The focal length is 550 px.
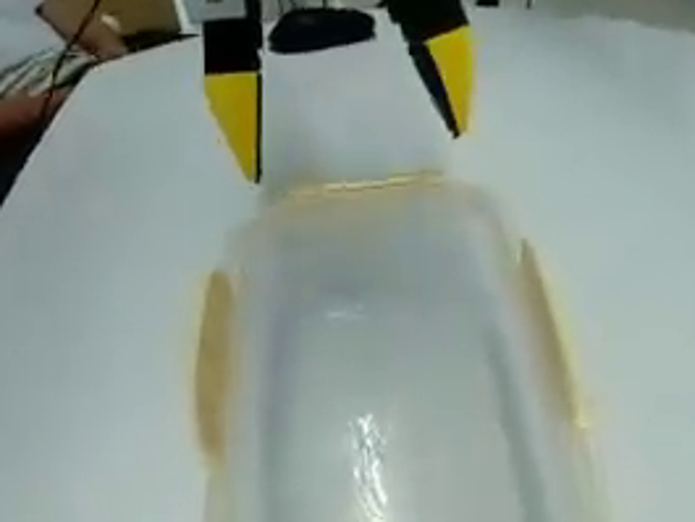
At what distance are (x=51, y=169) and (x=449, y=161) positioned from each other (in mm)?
328

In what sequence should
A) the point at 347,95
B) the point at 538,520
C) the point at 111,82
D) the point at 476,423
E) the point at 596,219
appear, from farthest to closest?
1. the point at 111,82
2. the point at 347,95
3. the point at 596,219
4. the point at 476,423
5. the point at 538,520

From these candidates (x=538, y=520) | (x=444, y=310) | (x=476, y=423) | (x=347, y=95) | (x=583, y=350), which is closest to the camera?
(x=538, y=520)

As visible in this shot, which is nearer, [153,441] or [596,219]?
[153,441]

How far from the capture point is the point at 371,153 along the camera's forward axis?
37.1cm

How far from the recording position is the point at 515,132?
0.39 meters

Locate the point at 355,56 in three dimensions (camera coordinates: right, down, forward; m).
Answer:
(0.004, -0.196, 0.498)

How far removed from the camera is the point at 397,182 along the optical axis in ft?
1.13

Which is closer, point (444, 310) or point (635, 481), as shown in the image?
point (635, 481)

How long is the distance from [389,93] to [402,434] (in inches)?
11.84

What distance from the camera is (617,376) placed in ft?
0.77

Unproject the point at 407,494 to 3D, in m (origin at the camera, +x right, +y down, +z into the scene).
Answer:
(0.024, 0.092, 0.203)

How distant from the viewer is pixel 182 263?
0.31 metres

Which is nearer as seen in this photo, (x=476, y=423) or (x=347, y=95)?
(x=476, y=423)

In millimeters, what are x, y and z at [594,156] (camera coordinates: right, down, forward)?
(169, -84, 364)

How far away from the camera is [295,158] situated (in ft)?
1.23

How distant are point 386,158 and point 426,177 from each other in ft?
0.11

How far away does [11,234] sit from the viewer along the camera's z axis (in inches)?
14.69

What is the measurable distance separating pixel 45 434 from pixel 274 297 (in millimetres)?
138

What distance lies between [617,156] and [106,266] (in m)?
0.35

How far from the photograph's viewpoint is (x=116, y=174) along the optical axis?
15.75 inches

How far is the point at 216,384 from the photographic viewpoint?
0.25 m

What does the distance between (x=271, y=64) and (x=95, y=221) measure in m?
0.23
